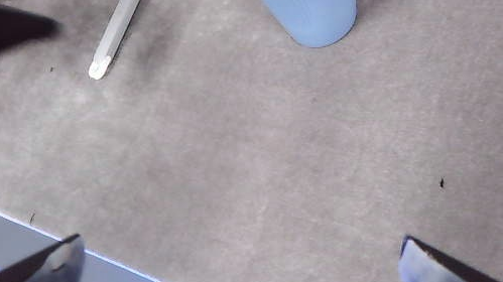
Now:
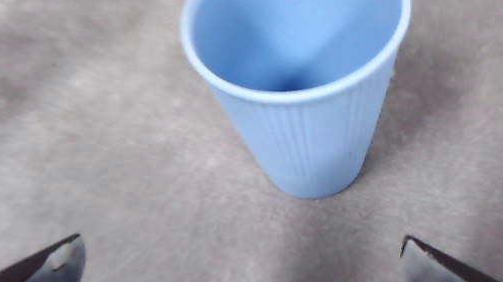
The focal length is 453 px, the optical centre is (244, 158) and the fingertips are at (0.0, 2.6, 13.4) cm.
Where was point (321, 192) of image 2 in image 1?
[327, 41]
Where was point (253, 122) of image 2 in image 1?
out of view
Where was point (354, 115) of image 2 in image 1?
out of view
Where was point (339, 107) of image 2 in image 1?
out of view
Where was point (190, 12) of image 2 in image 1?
out of view
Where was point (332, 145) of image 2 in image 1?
out of view
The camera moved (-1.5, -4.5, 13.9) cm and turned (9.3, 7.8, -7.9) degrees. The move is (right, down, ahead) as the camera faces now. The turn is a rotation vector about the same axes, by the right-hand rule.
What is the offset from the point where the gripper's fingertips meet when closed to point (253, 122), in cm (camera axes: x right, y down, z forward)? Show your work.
Same point in image 1: out of view, so can't triangulate
Depth by eye ≈ 16.1 cm
Right of the camera = (x - centre x) * depth / focal length = (253 - 244) * 16.1 / 453 = 0.3 cm
Down from the camera = (y - centre y) * depth / focal length = (122 - 158) * 16.1 / 453 = -1.3 cm
Offset = (right, down, depth) - fingertips = (0.3, -1.3, 16.1) - (0.0, 2.6, 13.4) = (0.3, -3.9, 2.7) cm
Would closing now pinch that exact spot? no
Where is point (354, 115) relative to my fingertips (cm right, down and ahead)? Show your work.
Same point in image 1: out of view, so can't triangulate
Depth by eye ≈ 16.0 cm
Right of the camera = (x - centre x) * depth / focal length = (354 - 244) * 16.0 / 453 = 3.9 cm
Down from the camera = (y - centre y) * depth / focal length = (115 - 158) * 16.0 / 453 = -1.5 cm
Offset = (right, down, depth) - fingertips = (3.9, -1.5, 16.0) - (0.0, 2.6, 13.4) = (3.9, -4.1, 2.6) cm
Would closing now pinch that exact spot? no
